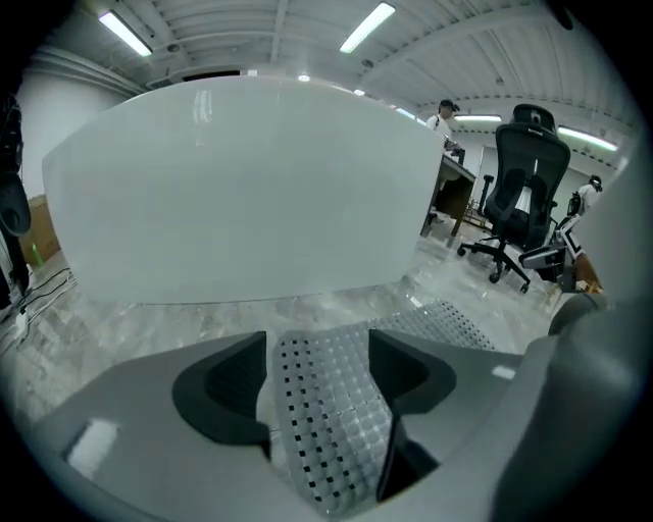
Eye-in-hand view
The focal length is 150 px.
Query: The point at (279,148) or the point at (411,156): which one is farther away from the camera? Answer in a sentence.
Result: Looking at the point at (279,148) and the point at (411,156), the one further back is the point at (411,156).
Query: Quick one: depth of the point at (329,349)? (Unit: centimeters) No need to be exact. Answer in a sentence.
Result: The distance between the camera and the point at (329,349) comes out to 34 cm.
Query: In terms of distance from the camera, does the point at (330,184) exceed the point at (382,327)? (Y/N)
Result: N
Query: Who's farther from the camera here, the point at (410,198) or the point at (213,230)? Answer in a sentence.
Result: Given the point at (410,198) and the point at (213,230), the farther one from the lens is the point at (410,198).
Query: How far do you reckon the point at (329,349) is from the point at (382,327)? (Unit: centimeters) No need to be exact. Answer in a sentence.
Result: The actual distance between the point at (329,349) and the point at (382,327) is close to 17 cm.
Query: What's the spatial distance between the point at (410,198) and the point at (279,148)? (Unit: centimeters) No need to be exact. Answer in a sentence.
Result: As the crow flies, the point at (410,198) to the point at (279,148) is 40 cm.
